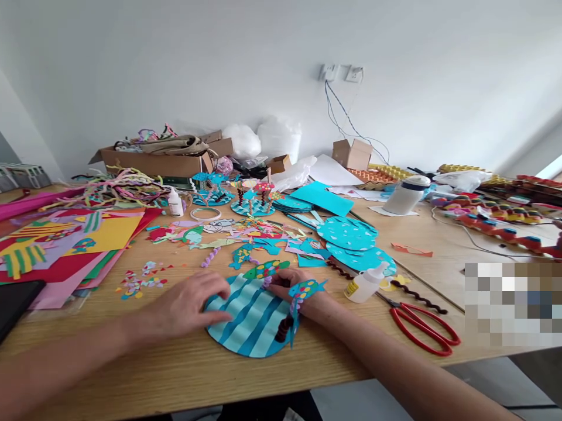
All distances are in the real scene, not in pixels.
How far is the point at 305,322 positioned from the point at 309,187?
651mm

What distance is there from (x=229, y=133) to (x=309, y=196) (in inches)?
26.51

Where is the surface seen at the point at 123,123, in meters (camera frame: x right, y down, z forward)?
(-0.866, -0.640, 0.875)

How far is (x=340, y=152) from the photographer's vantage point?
1.20m

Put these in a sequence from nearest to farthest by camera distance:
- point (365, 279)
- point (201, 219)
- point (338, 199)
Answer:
point (365, 279) < point (201, 219) < point (338, 199)

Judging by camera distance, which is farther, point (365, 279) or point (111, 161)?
point (111, 161)

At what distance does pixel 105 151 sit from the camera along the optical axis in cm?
49.9

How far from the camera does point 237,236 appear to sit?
44.6 centimetres

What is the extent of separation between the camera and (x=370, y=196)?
0.93 meters

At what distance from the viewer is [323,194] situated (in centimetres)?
77.9

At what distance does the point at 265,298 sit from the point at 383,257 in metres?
0.32

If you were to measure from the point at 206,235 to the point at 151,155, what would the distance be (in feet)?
1.34

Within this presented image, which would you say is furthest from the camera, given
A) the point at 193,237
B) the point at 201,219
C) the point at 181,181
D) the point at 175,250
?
the point at 181,181

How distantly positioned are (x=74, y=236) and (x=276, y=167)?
0.81m

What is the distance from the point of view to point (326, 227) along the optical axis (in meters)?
0.56

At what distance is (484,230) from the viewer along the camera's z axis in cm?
74.2

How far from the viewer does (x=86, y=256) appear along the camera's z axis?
289 mm

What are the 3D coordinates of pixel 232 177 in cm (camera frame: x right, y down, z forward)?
(-23.5, -20.9, 85.0)

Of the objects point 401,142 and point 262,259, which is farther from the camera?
point 401,142

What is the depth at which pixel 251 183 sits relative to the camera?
0.64 meters

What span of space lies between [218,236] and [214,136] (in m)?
0.87

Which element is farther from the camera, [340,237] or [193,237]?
[340,237]

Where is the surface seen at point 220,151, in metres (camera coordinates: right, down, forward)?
(-0.294, -0.379, 0.840)
